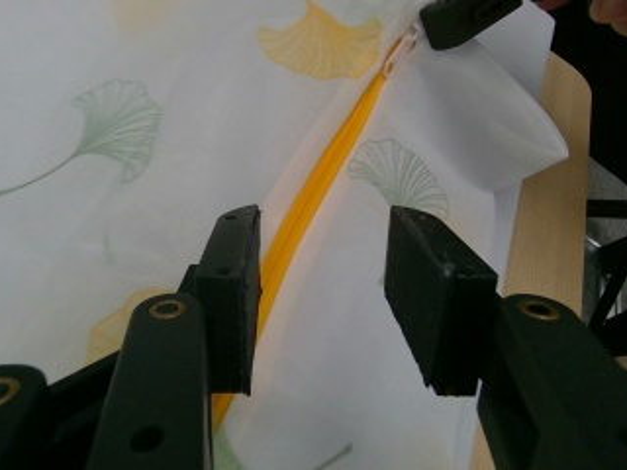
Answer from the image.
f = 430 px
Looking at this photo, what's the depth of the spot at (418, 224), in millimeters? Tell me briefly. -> Measured from the camera, the spot at (418, 224) is 97 millimeters away.
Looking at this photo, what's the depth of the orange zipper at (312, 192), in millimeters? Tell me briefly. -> Measured from the camera, the orange zipper at (312, 192) is 185 millimeters away.
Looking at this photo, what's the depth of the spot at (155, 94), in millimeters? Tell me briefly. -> Measured from the camera, the spot at (155, 94) is 174 millimeters away.
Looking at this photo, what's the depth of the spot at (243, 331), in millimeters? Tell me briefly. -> Measured from the camera, the spot at (243, 331) is 78 millimeters away.
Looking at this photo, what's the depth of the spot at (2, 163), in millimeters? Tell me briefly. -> Measured from the camera, the spot at (2, 163) is 137 millimeters away.
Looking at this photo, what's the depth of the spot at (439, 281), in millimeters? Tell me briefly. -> Measured from the camera, the spot at (439, 281) is 79 millimeters away.
